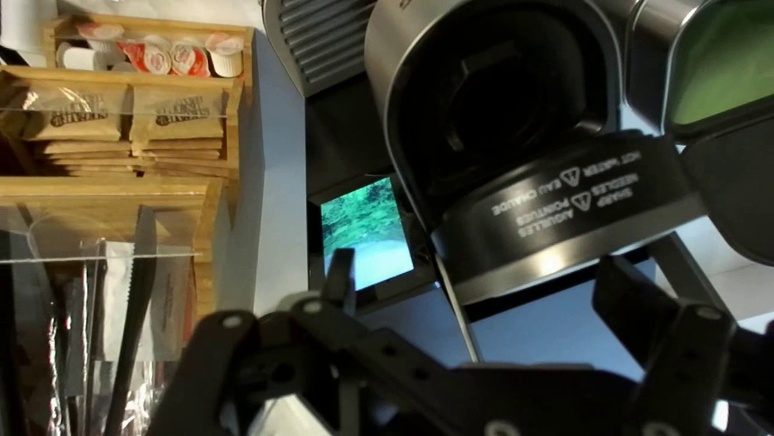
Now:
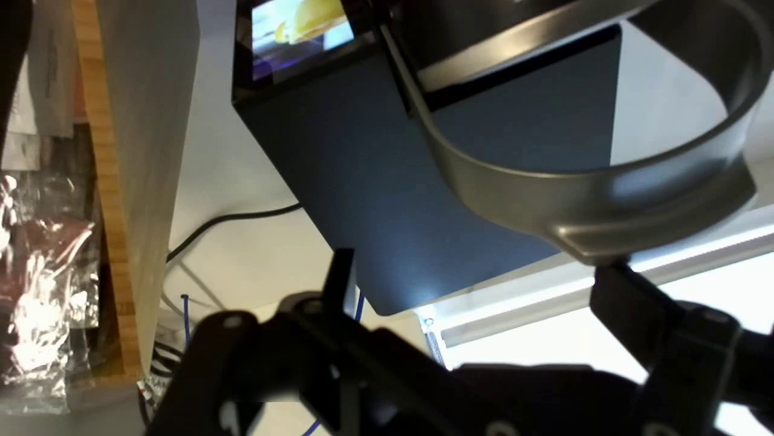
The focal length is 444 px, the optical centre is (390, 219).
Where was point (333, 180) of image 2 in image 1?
hidden
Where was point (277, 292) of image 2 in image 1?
hidden
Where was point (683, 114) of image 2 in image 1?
hidden
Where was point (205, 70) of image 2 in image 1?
[268, 195]
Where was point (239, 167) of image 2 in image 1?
[294, 271]
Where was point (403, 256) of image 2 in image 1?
hidden
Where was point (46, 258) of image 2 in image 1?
out of view
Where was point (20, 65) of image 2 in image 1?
[146, 309]
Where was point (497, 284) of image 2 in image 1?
hidden
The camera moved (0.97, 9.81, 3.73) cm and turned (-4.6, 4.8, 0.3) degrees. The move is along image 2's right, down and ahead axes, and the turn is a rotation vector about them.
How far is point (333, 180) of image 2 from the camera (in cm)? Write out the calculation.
In image 1: hidden, so can't triangulate
Depth ≈ 26.1 cm
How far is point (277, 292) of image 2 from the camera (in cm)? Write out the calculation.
In image 1: hidden, so can't triangulate
Depth ≈ 83.6 cm
